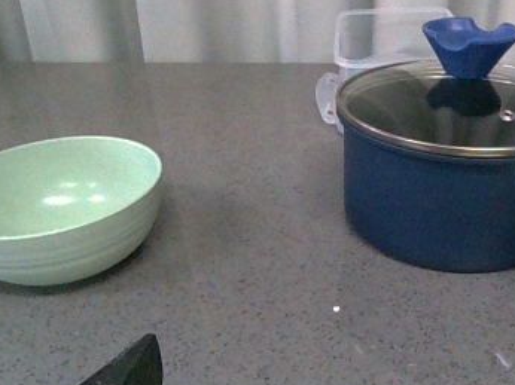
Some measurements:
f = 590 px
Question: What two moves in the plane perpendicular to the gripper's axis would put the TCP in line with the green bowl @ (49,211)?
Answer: The in-plane displacement from the gripper axis to the green bowl @ (49,211) amounts to 0.220 m left and 0.137 m down.

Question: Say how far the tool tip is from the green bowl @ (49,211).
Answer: The fingertips are 0.389 m from the green bowl @ (49,211).

